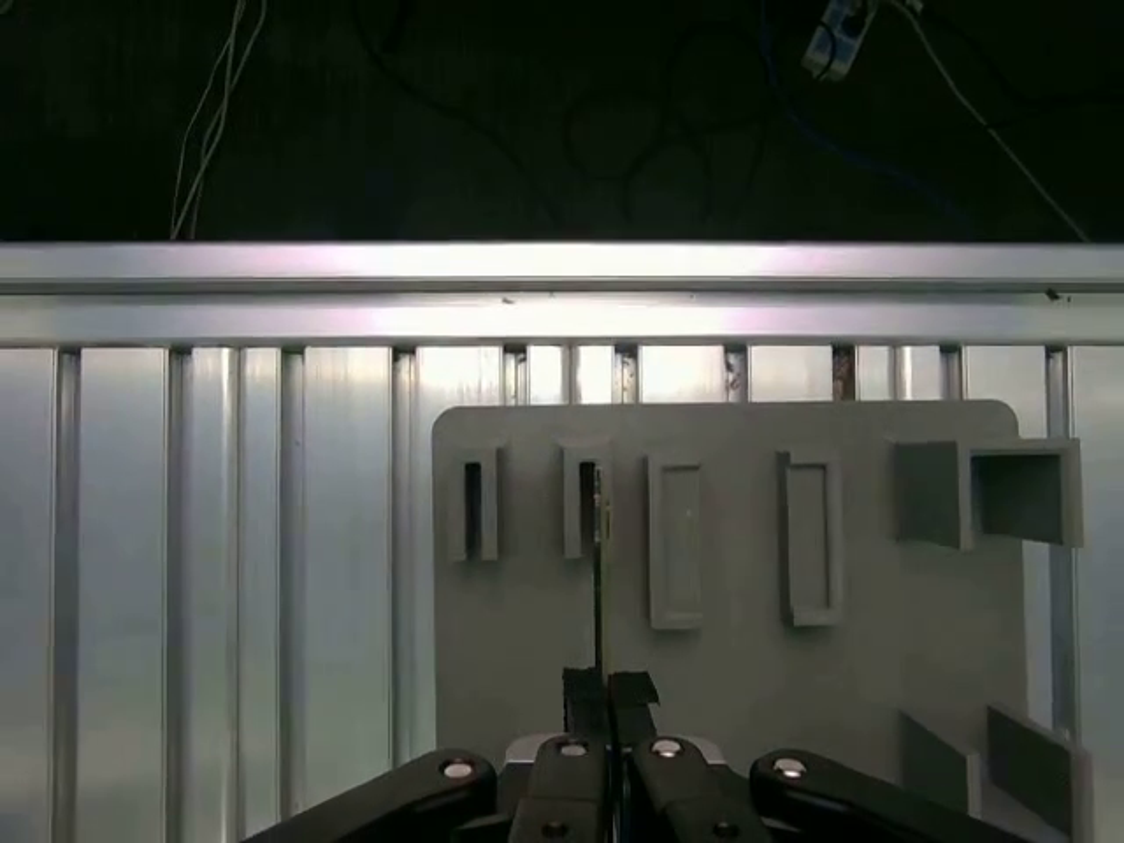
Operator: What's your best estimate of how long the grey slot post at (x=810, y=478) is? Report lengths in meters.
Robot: 0.058 m.
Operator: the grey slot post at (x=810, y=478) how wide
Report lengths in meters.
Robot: 0.021 m.
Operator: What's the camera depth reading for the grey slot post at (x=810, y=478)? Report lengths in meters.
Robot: 0.235 m.
